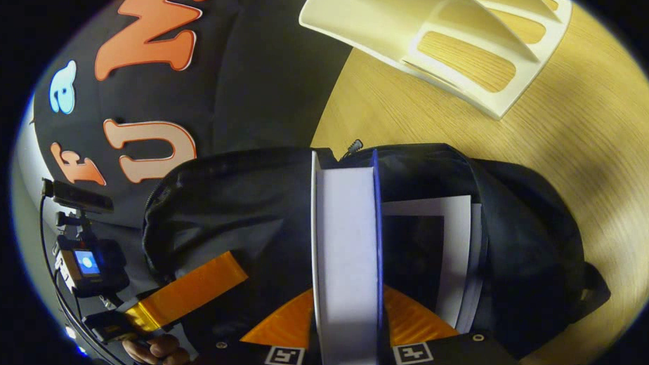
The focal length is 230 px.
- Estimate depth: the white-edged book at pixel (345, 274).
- The distance from the camera to the white-edged book at pixel (345, 274) is 10.1 cm.
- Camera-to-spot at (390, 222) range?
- From the lens, the spot at (390, 222) is about 25.3 cm away.
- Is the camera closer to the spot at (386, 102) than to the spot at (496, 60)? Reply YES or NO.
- NO
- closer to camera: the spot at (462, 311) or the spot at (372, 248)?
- In the comparison between the spot at (462, 311) and the spot at (372, 248), the closer to the camera is the spot at (372, 248).
